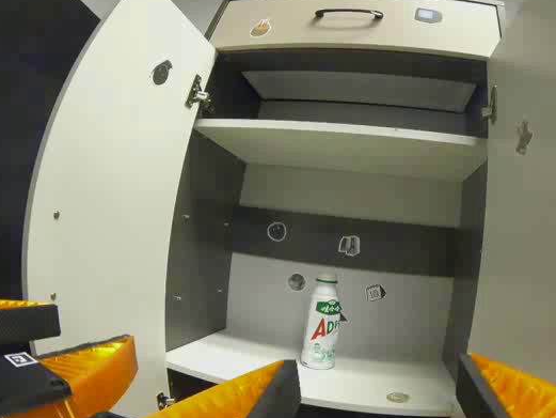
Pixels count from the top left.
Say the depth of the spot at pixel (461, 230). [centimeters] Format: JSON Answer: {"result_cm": 57.8}
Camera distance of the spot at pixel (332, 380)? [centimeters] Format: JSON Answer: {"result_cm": 49.8}
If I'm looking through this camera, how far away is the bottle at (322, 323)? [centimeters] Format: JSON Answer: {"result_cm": 53.9}
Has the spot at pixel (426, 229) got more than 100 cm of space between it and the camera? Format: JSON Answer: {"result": false}
